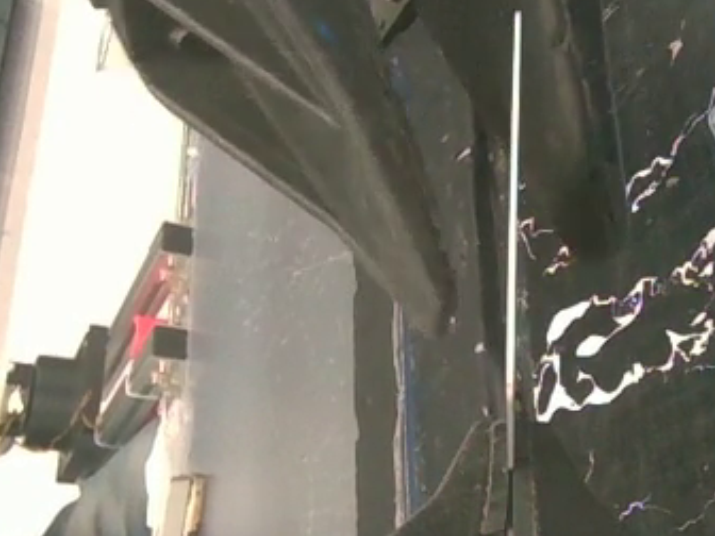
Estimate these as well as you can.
- the depth at the spot at pixel <477, 315>? A rough figure will do. Write numbers in words.
- Thirty-eight centimetres.
- Answer this for the image: the spot at pixel <69, 73> closer to the camera than the spot at pixel <52, 511>?
- No.
- Nearer to camera: the spot at pixel <103, 369>, or the spot at pixel <160, 511>?
- The spot at pixel <160, 511>.
- What's the straight distance from the spot at pixel <103, 369> over to the spot at pixel <75, 137>? A rough figure will do. Write numbers in words.
- One hundred sixty-eight centimetres.
- What's the depth of the spot at pixel <75, 137> in this frame? A rough figure will do. Write numbers in words.
- Two hundred sixty-seven centimetres.
- Depth to the spot at pixel <209, 109>, please. A rough figure will do. Write numbers in words.
- Eighteen centimetres.
